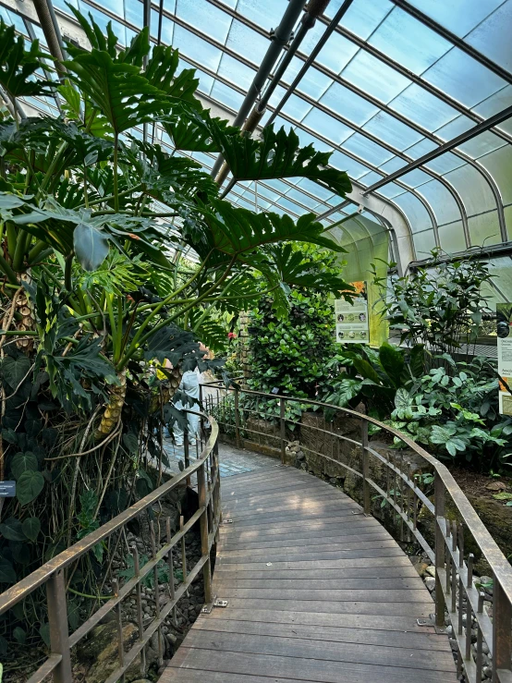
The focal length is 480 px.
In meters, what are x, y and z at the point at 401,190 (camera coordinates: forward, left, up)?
(6.51, -1.99, 2.06)

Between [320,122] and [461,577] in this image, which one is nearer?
[461,577]

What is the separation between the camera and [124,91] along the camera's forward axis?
4.51 feet

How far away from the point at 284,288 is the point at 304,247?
3.94m

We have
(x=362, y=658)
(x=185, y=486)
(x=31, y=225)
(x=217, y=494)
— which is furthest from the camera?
(x=185, y=486)

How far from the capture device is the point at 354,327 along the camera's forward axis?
16.4ft

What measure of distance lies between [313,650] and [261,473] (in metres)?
2.68

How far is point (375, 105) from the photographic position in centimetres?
496

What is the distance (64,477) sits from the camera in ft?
7.14

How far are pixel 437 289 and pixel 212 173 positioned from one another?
192 inches

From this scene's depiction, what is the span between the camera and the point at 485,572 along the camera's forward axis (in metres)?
3.12

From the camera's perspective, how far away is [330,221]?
8273 millimetres

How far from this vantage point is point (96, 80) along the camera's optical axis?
4.45ft

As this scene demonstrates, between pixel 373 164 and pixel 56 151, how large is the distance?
490 cm

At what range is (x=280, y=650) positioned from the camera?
1945 millimetres

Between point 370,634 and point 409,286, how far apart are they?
3145 millimetres

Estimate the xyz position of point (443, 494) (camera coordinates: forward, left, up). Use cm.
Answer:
(201, -79, -65)

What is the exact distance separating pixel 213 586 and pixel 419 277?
329 centimetres

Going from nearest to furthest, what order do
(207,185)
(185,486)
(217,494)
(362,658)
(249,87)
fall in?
(362,658)
(207,185)
(217,494)
(185,486)
(249,87)

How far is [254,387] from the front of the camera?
6398mm

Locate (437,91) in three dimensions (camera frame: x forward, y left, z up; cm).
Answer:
(434, -166, 229)

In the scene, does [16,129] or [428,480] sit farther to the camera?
[428,480]

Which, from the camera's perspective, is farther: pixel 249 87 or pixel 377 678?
pixel 249 87
